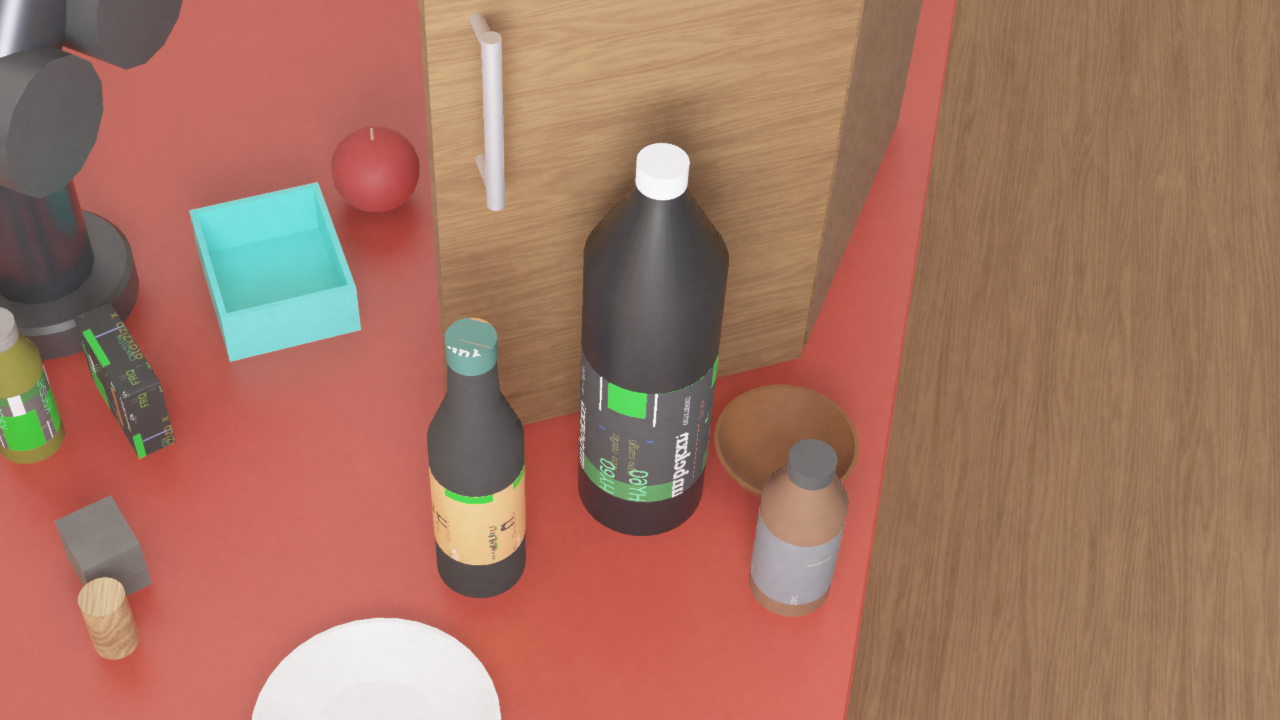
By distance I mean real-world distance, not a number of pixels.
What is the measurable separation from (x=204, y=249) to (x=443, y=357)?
23.1cm

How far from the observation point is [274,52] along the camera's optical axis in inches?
60.42

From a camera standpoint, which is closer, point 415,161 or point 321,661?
point 321,661

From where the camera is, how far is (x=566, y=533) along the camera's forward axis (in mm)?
1227

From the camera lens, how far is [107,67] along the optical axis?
151.4cm

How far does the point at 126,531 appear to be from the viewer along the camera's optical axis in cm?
115.8

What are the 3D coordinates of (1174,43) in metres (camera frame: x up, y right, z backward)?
(0.506, 0.855, -2.865)

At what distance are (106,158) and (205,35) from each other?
6.50 inches

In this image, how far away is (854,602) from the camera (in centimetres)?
120.0

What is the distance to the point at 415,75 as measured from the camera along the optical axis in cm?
152.3

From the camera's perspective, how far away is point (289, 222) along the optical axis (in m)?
1.384

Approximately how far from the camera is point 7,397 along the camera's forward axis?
1190 mm

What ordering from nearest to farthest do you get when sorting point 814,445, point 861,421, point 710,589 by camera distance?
point 814,445, point 710,589, point 861,421

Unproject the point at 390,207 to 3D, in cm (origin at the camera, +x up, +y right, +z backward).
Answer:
(11.9, -19.4, -139.5)

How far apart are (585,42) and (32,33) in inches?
15.09

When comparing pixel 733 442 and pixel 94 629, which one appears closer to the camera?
pixel 94 629

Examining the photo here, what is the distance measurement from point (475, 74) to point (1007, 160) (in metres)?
1.778
